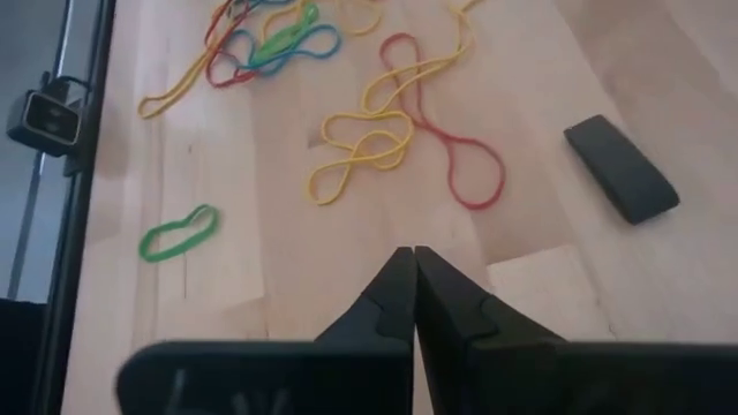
Measured from the camera, the small black block at [619, 167] is 18cm away.
The distance from the camera to point [185, 210] minus the distance to point [361, 189] comes out to 5cm.
In the depth comparison of point [724, 276] and point [354, 125], the closer one is point [724, 276].
The segment joining the small black block at [619, 167] and point [369, 143] has a length of 15cm.
